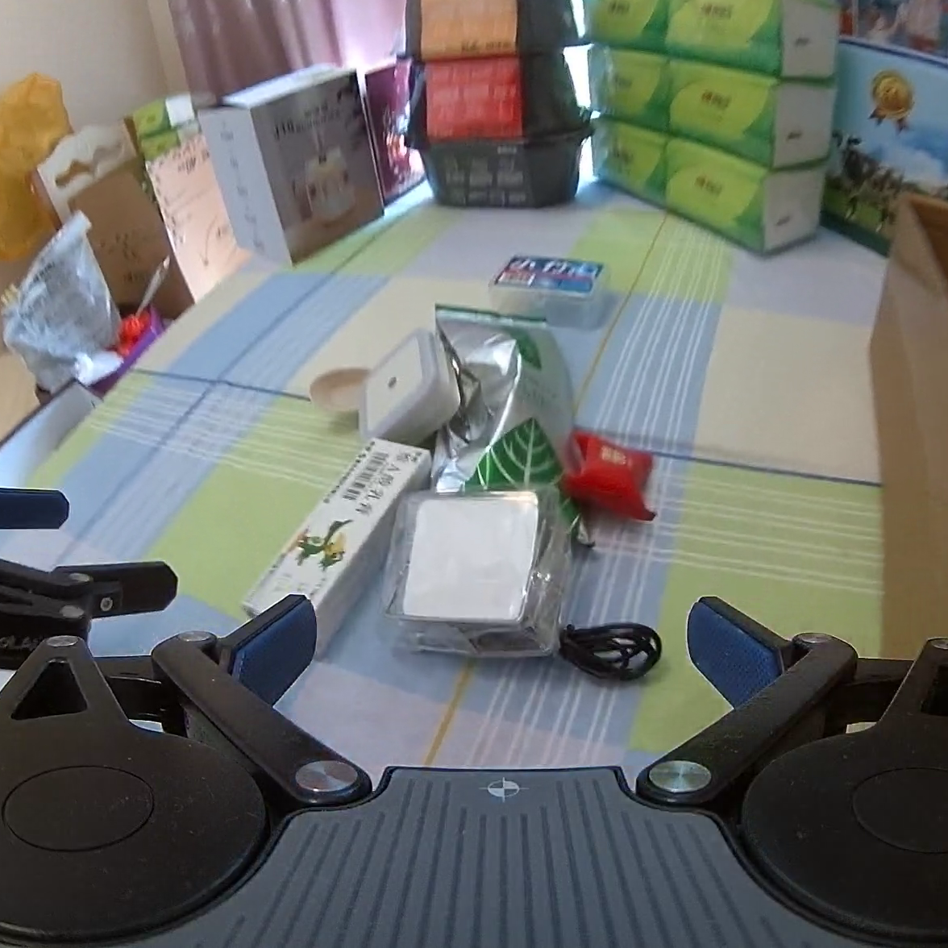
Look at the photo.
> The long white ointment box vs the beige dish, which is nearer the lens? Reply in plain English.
Comparing the long white ointment box and the beige dish, the smaller distance from the camera belongs to the long white ointment box.
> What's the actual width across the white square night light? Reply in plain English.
A grasp on the white square night light requires a jaw opening of about 6.8 cm.
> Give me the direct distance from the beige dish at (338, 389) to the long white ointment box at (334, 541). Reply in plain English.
The vector from the beige dish to the long white ointment box has a length of 14.1 cm.
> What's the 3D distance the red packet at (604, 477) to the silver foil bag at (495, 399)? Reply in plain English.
The distance separating the red packet and the silver foil bag is roughly 8.1 cm.
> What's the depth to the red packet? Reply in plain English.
The estimated depth of the red packet from the camera is 29.8 cm.
